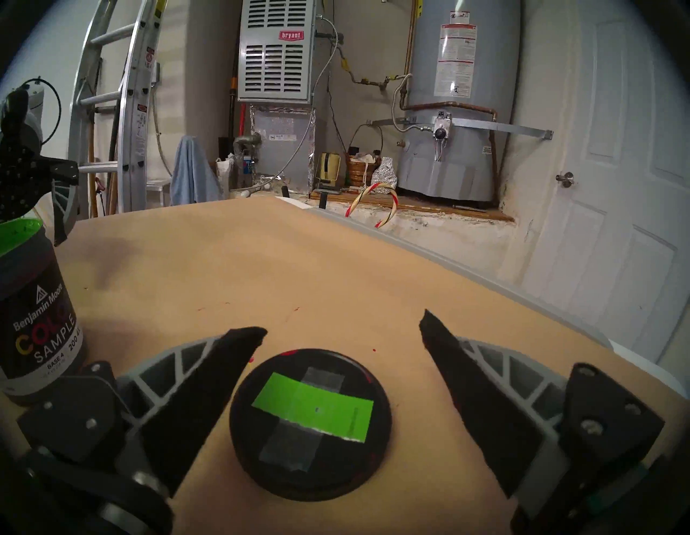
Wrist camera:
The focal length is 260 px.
What is the longest measurement of the bright green rectangle? Answer in centimetres. Reply in plain English.
Answer:
around 5.2 cm
Judging from the image, how far is the white label near x=271, y=136 from the bright green rectangle near x=331, y=413? Answer in centimetres. Reply in plain English.
Answer:
My estimate is 154.7 cm.
Which one's further back, the bright green rectangle or the white label near x=271, y=136? Reply in plain English.
Answer:
The white label lies farther out.
